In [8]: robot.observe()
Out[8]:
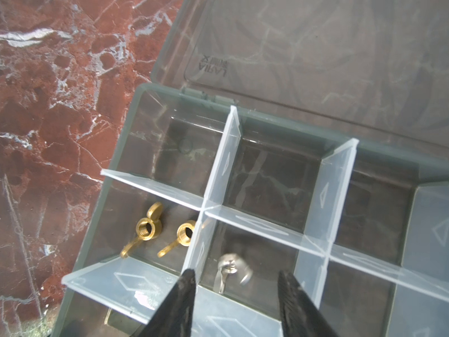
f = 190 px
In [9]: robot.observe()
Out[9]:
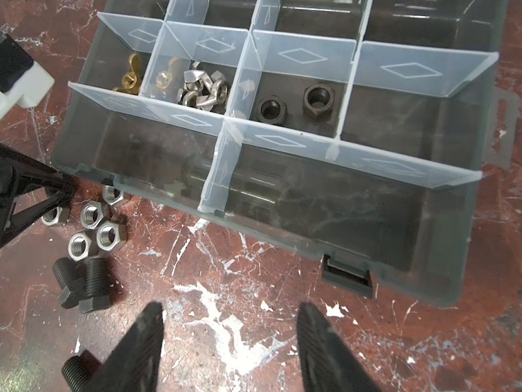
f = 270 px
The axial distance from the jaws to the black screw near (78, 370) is 0.069 meters.
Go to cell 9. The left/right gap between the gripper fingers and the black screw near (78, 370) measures 0.122 meters to the left.
